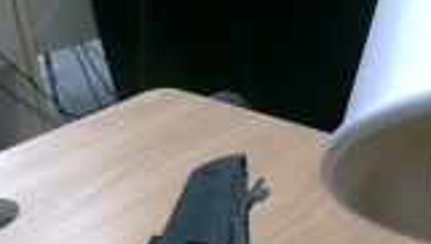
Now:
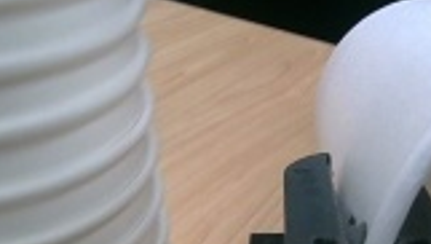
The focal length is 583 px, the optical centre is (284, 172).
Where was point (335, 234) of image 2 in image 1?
on the gripper
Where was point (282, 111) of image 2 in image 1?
[305, 243]
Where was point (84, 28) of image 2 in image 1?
out of view
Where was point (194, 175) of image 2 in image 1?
out of view
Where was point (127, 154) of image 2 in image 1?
out of view
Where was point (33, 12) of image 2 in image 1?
out of view
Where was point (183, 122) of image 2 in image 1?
out of view
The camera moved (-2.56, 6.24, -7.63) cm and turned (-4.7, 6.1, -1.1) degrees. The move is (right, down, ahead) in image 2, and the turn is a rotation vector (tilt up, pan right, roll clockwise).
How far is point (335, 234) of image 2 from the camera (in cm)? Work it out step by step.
Same point in image 1: it moves with the camera, so can't triangulate
Estimated depth ≈ 8.3 cm
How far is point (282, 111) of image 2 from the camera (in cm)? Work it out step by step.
Same point in image 1: (305, 243)
Lens distortion: small
Without the rotation = (305, 243) rotated by (4.7, -6.1, 1.1) degrees = (242, 195)
Shift in y = 195 - 111 = 84 px
Pixels from centre = 195 - 172 = 23 px
Depth = (focal length × move down - pixels from centre × move ahead) / shift = (583 × 6.24 - 23 × (-7.63)) / 84 = (3637.92 - (-175.49)) / 84 = 3813.41 / 84 = 45.4 cm
